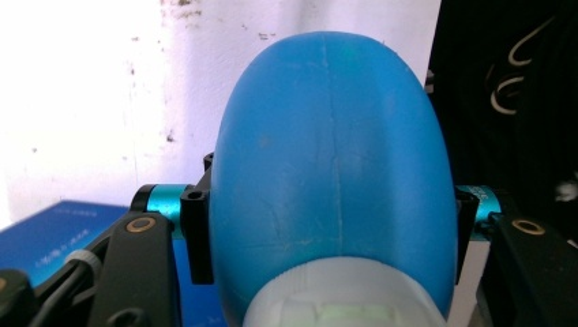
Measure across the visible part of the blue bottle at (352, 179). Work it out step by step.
Physical size ≈ 6.0 cm
Edges: (211, 179), (450, 179)
Apparent size = 450 - 211 = 239 px
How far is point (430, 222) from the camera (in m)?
0.068
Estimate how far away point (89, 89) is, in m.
0.304
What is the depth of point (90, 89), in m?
0.304
